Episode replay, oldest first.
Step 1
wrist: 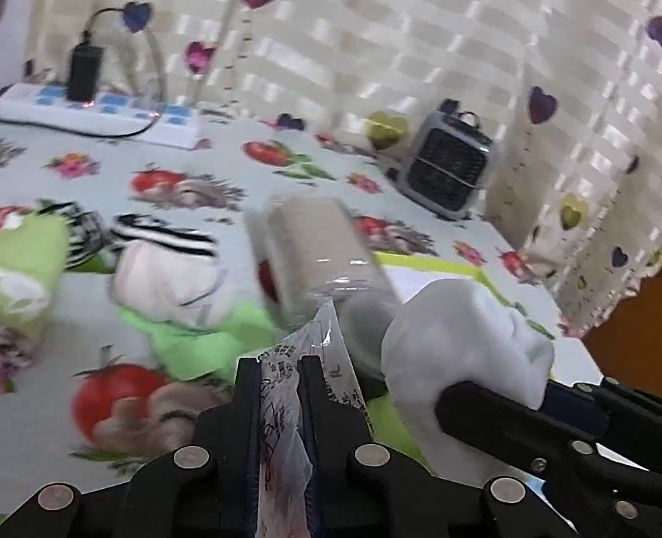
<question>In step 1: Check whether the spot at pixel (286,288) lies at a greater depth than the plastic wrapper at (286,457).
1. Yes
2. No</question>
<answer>1.</answer>
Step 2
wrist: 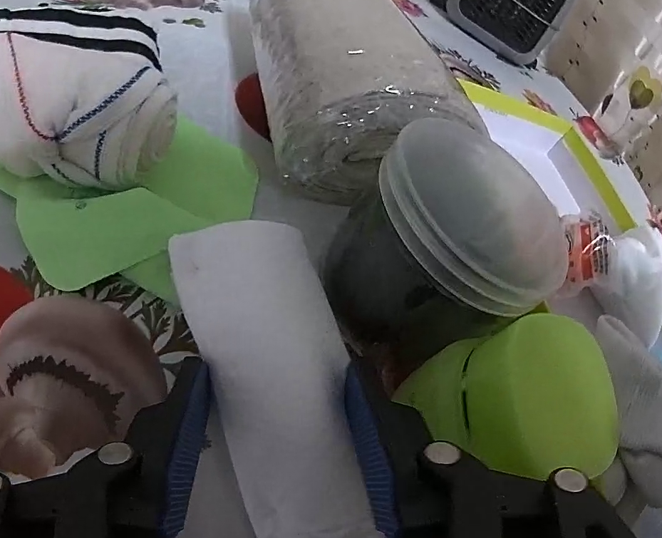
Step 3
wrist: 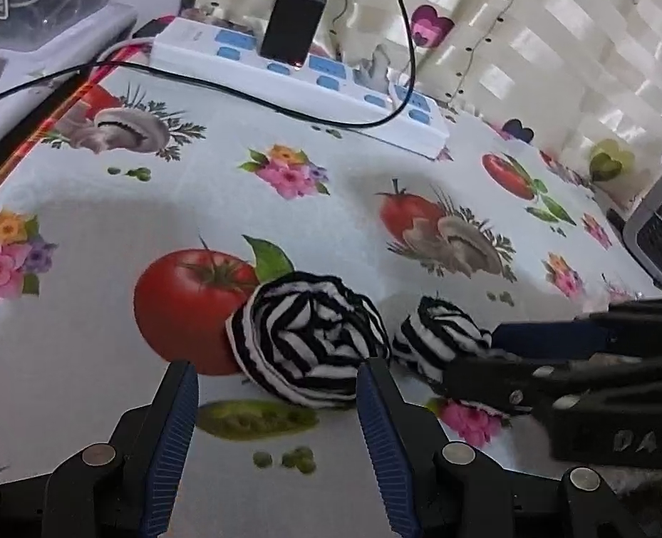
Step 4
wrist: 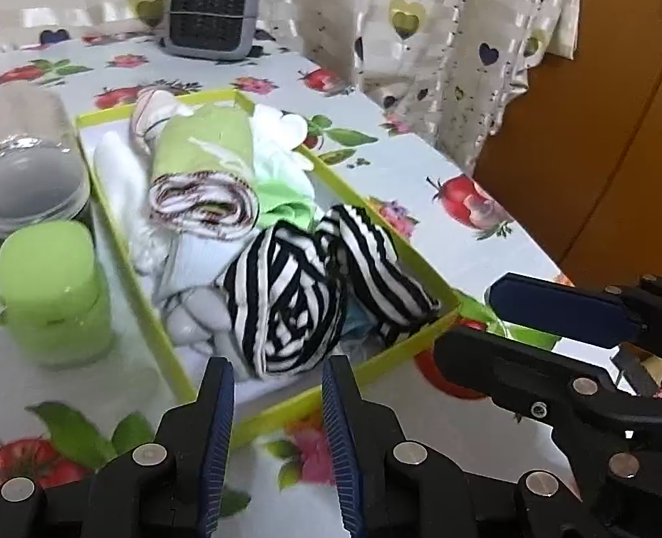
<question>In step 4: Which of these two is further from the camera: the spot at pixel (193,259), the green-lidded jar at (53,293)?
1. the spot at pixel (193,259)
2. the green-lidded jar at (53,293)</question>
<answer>1.</answer>
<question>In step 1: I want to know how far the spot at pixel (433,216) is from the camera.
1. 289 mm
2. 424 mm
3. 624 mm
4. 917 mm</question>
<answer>3.</answer>
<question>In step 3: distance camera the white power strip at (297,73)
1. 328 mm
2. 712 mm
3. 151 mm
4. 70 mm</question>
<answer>1.</answer>
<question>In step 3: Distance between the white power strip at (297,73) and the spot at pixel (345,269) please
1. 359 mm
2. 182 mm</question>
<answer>2.</answer>
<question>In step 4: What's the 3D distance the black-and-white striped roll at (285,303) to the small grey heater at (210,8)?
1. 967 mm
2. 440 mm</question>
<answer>2.</answer>
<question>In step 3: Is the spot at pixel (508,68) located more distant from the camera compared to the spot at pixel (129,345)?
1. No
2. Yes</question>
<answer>2.</answer>
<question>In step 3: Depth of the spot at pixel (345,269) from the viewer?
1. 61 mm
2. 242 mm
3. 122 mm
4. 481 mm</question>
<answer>2.</answer>
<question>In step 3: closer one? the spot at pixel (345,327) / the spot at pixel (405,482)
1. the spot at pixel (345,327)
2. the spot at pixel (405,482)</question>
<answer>2.</answer>
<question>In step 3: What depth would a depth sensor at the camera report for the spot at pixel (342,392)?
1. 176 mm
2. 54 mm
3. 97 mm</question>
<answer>1.</answer>
